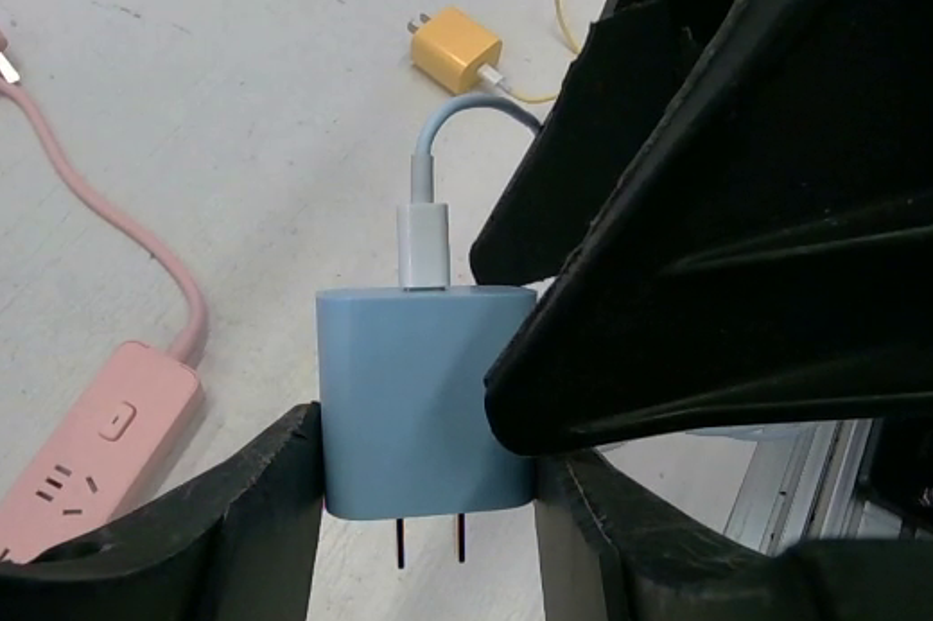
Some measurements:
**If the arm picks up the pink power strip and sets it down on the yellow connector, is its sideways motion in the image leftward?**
no

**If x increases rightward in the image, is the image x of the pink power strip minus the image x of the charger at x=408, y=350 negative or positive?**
negative

